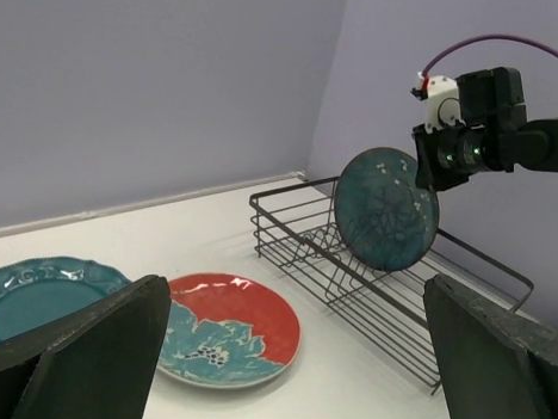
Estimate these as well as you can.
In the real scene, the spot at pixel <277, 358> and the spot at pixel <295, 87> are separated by 65.6 centimeters, point to point.
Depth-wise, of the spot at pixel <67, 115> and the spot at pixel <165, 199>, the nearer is the spot at pixel <67, 115>.
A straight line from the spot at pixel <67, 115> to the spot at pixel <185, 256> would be 28.2 centimeters long.
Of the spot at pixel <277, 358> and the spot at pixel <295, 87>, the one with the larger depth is the spot at pixel <295, 87>.
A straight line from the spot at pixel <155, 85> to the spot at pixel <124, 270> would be 32.5 centimeters long.
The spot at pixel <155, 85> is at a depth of 82.4 centimeters.
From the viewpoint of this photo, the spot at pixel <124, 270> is 70.9 centimeters away.
